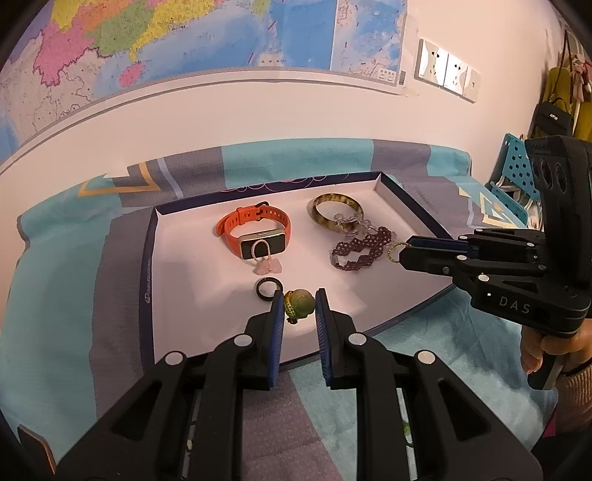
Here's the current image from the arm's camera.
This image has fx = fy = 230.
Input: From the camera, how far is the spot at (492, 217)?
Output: About 30.9 centimeters.
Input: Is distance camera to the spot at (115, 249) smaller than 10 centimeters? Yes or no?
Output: No.
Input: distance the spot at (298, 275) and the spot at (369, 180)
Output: About 18.3 centimeters.
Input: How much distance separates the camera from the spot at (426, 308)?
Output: About 18.1 centimeters.
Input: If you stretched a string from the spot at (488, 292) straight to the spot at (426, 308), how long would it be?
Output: About 9.9 centimeters.
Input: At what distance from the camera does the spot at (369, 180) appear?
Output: About 30.1 centimeters.
